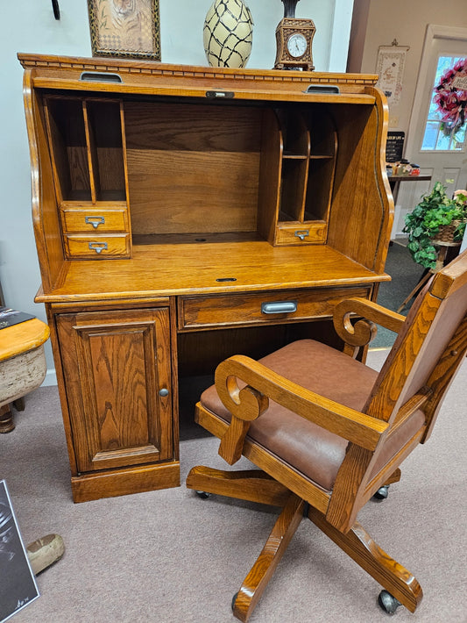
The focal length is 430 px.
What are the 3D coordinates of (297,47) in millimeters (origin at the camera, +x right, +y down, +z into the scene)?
(228, -939, 1547)

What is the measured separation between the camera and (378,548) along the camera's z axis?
1288 millimetres

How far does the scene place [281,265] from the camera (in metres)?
1.56

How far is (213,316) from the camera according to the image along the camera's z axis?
1.41 metres

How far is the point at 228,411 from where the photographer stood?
1241 mm

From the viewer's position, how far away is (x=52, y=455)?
181cm

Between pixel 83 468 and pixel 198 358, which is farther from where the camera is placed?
pixel 198 358

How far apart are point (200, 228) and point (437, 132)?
4564mm

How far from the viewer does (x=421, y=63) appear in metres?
4.74

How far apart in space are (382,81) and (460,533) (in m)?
4.63

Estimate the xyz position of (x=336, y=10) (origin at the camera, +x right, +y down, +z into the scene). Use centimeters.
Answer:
(43, -125, 181)

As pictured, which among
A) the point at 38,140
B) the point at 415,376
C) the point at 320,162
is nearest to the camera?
the point at 415,376

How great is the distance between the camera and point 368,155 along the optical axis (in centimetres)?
151

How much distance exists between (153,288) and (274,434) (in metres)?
0.56

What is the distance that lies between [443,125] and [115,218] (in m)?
5.05

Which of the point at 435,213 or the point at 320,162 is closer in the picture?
the point at 320,162

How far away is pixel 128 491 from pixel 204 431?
0.47 metres

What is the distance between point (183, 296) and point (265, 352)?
1048mm

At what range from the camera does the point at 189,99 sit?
1651 millimetres

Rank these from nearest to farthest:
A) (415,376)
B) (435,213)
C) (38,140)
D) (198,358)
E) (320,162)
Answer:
1. (415,376)
2. (38,140)
3. (320,162)
4. (198,358)
5. (435,213)

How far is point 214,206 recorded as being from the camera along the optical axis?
1868 millimetres

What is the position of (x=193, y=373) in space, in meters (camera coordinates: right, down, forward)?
(-0.21, 0.32, 2.28)

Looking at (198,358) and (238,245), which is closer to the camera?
(238,245)
